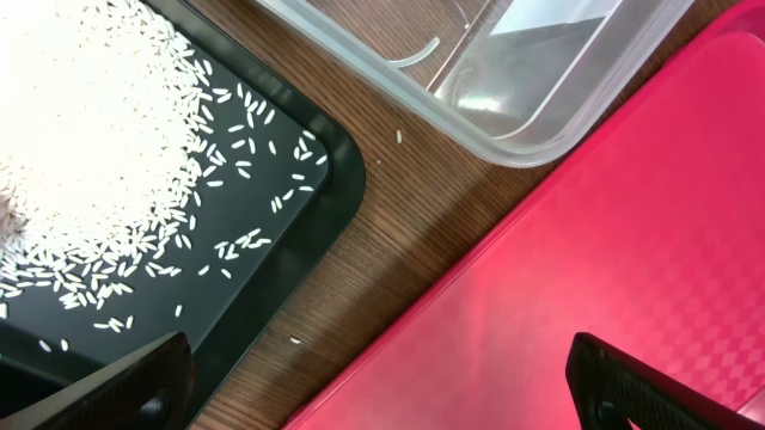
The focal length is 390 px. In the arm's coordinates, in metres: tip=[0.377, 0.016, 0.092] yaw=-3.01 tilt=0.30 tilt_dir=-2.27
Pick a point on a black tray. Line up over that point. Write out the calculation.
Black tray: pixel (323, 179)
Spot straight below the gripper: (335, 233)
Offset right in the picture ≈ -0.005 m
Offset up in the picture ≈ 0.027 m
Picture right, in the arm's axes = (cos(yaw), sin(yaw)) = (cos(-3.01), sin(-3.01)) = (-0.991, -0.131)
Picture up, in the arm's axes = (-sin(yaw), cos(yaw)) = (0.131, -0.991)
Move = offset right × picture right + offset up × picture up = -0.005 × (-0.991, -0.131) + 0.027 × (0.131, -0.991) = (0.008, -0.026) m
Goal = tip + move = (0.377, 0.016) + (0.008, -0.026) = (0.385, -0.010) m
Length of the move = √(0.008² + (-0.026)²) = 0.027 m
Lined up before the move (within 0.02 m)? 0.027 ≥ 0.02, so no
